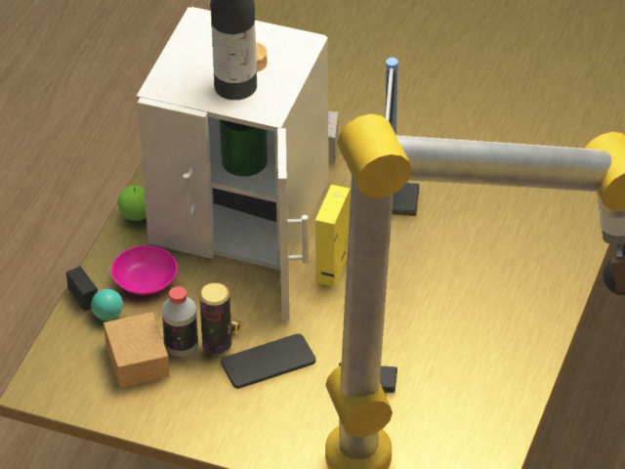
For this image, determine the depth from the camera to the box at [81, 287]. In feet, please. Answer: 14.6
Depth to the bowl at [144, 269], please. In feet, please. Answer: 14.9
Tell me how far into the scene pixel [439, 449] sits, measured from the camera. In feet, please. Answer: 13.9
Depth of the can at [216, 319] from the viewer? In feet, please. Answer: 14.2
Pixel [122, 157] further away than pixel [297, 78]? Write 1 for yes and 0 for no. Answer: 1
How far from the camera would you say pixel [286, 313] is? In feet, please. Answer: 14.5
